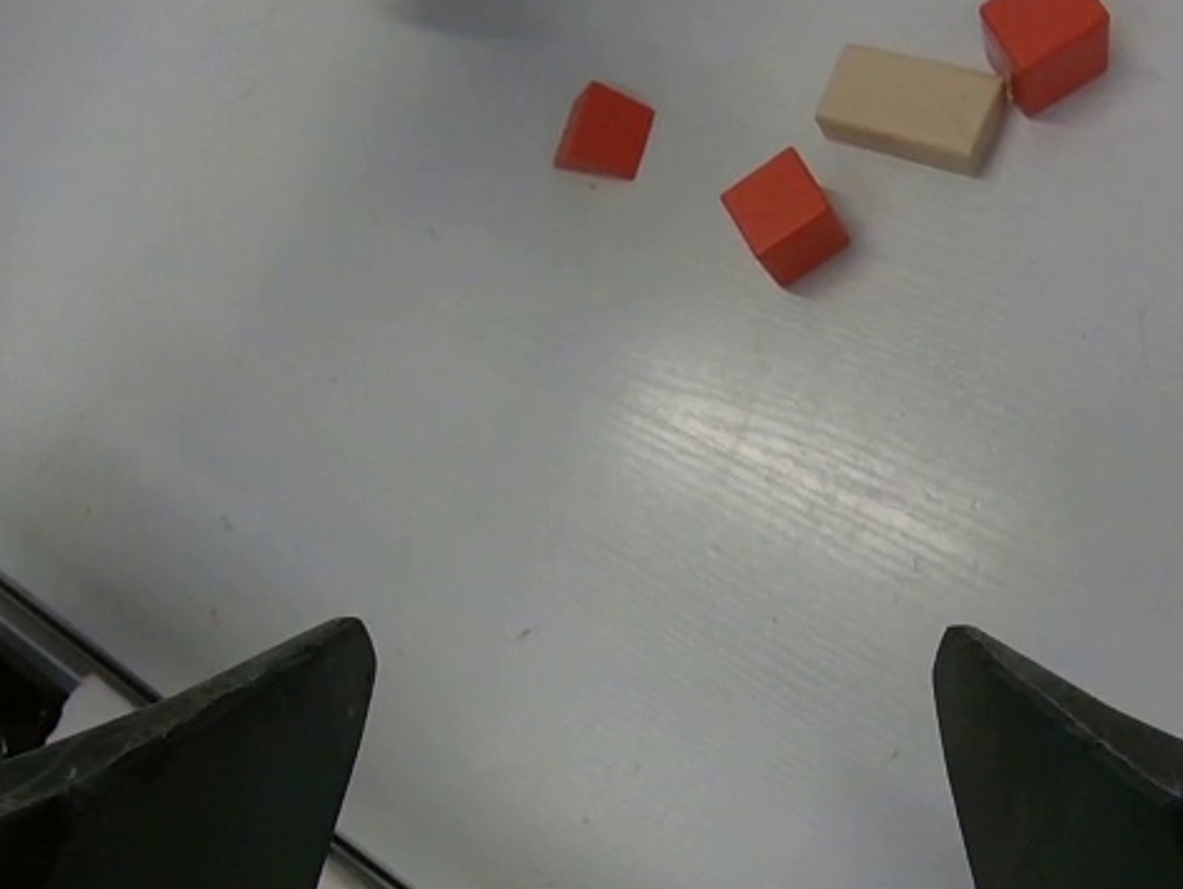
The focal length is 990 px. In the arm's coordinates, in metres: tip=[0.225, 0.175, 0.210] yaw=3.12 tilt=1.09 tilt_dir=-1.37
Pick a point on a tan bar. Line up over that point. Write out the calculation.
Tan bar: at (909, 109)
Where the gripper would land: (901, 674)
Gap right in the image ≈ 0.014 m
Gap up in the image ≈ 0.187 m
Image right, in the arm's axes = (cos(yaw), sin(yaw)) = (cos(3.12), sin(3.12)) = (-1.000, 0.022)
Image up, in the arm's axes = (-sin(yaw), cos(yaw)) = (-0.022, -1.000)
Move = gap right · image right + gap up · image up = 0.014 · (-1.000, 0.022) + 0.187 · (-0.022, -1.000) = (-0.018, -0.187) m
Target = tip + move = (0.225, 0.175) + (-0.018, -0.187) = (0.207, -0.012) m
Length of the move = √((-0.018)² + (-0.187)²) = 0.188 m
Lined up before the move (within 0.02 m)? 0.188 ≥ 0.02, so no
